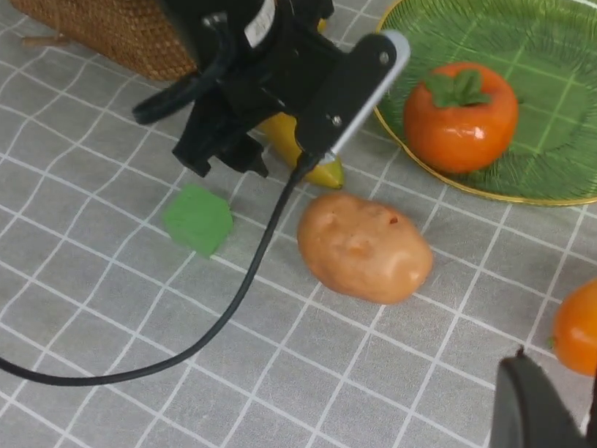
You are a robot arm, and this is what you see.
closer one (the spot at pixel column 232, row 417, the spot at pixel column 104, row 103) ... The spot at pixel column 232, row 417
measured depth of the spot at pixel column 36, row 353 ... 46.8cm
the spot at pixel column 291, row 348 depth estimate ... 45.3cm
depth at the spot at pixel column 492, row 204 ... 49.7cm
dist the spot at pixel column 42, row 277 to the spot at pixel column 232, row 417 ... 18.3cm
